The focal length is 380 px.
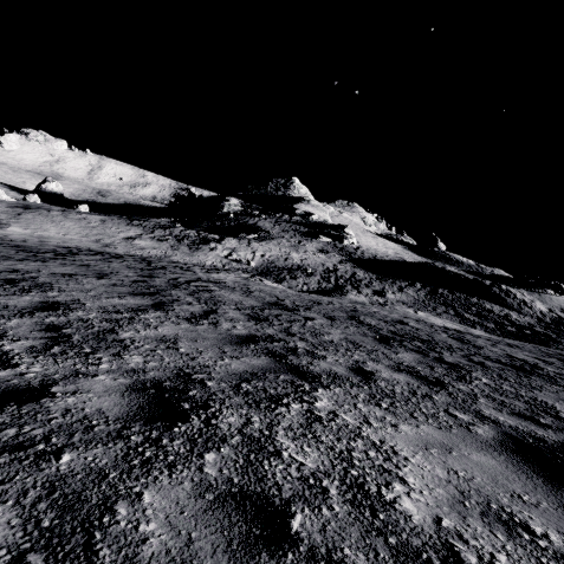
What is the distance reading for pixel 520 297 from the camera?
32747 mm

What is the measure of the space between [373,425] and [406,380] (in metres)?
2.35

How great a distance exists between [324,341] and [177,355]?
355 cm

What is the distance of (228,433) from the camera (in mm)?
2442

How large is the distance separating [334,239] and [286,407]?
51450 millimetres

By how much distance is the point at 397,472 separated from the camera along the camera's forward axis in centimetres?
232

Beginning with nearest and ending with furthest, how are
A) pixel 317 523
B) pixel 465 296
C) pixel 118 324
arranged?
pixel 317 523, pixel 118 324, pixel 465 296

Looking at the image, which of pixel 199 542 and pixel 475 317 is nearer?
pixel 199 542

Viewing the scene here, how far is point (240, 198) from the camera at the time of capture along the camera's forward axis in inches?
3012

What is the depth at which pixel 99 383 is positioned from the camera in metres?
3.11

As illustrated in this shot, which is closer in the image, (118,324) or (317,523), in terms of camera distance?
(317,523)

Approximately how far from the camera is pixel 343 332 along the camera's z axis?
893cm

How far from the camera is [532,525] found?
2.01 m

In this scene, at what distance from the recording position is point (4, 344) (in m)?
3.71

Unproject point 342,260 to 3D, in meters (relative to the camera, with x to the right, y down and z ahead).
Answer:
(6.53, -2.19, 41.45)

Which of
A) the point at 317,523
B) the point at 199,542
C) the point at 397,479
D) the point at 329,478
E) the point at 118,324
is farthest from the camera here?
the point at 118,324

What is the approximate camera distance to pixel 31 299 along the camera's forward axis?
20.3 feet

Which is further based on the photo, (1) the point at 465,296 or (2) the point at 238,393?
(1) the point at 465,296

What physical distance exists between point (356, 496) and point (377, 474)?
0.36m

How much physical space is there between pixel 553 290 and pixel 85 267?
4519 cm

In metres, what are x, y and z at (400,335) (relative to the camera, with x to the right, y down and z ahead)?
(3.22, 1.48, 10.29)

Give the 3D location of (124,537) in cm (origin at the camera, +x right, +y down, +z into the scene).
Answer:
(-59, 95, 134)

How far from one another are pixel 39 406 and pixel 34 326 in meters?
2.54
